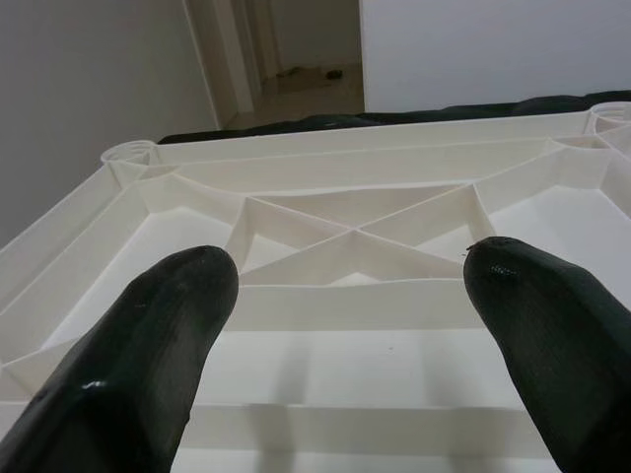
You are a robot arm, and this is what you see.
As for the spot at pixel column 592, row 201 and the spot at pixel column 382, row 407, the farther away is the spot at pixel column 592, row 201.
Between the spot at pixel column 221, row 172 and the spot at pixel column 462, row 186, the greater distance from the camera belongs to the spot at pixel column 221, row 172.
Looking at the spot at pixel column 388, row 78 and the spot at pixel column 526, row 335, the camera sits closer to the spot at pixel column 526, row 335.
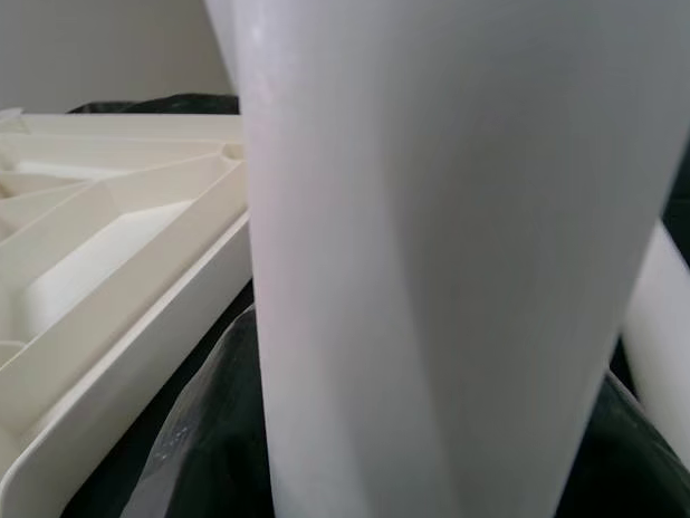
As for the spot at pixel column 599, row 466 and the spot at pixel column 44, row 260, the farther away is the spot at pixel column 44, row 260.
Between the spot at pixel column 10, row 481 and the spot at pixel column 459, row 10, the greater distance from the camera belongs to the spot at pixel column 10, row 481.
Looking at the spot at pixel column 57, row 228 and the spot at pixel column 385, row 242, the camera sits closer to the spot at pixel column 385, row 242.
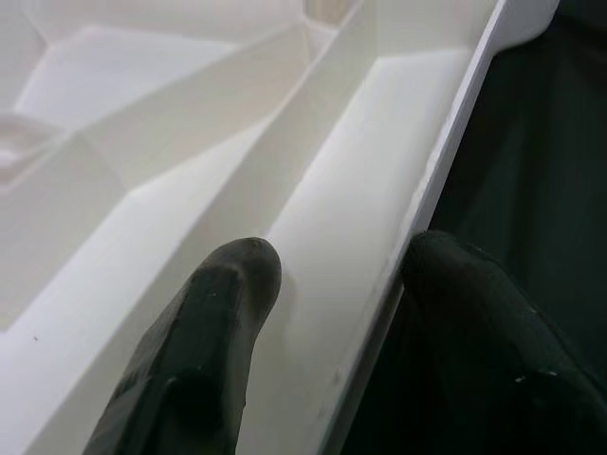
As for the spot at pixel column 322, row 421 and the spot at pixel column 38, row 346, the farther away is the spot at pixel column 38, row 346.
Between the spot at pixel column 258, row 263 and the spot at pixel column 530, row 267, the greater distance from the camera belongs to the spot at pixel column 530, row 267.
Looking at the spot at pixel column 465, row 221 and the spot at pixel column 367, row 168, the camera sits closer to the spot at pixel column 465, row 221.
